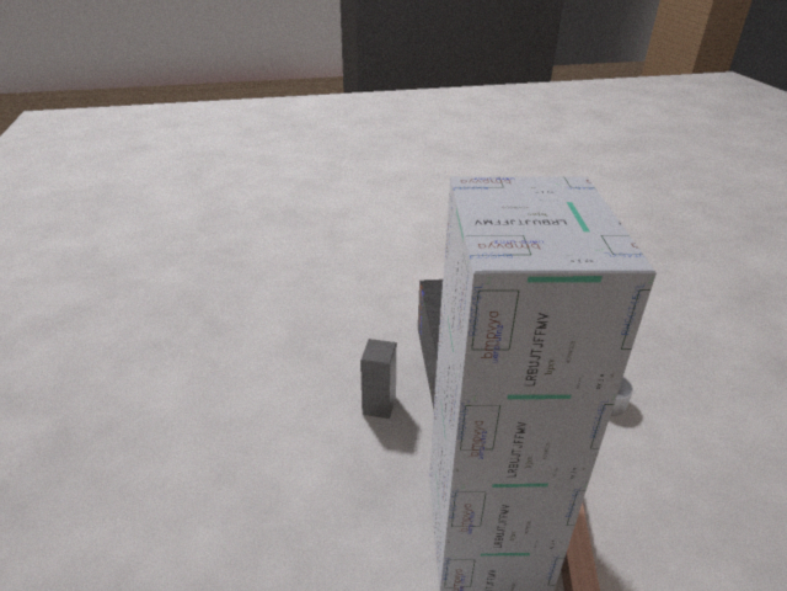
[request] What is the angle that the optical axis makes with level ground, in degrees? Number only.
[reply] 35
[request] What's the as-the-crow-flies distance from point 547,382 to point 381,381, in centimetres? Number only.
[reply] 20.1
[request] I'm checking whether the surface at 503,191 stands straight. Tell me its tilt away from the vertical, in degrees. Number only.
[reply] 90
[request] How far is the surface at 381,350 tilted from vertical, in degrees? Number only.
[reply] 90
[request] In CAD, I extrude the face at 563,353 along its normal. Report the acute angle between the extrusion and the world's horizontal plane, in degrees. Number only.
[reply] 0
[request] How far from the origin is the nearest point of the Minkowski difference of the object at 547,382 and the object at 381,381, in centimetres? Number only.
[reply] 5.9
